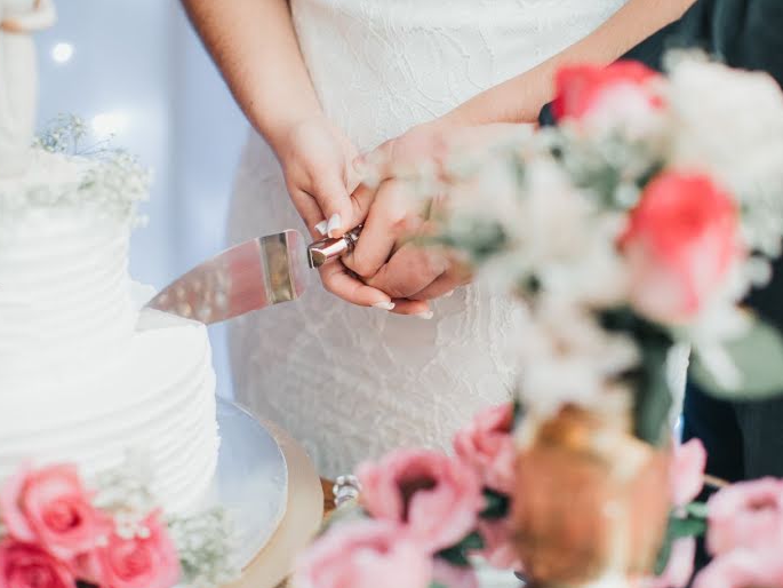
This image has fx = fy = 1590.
farther one between the copper vase at (590, 507) and the silver cake server at (249, 277)	The silver cake server
the silver cake server at (249, 277) breadth	55 mm
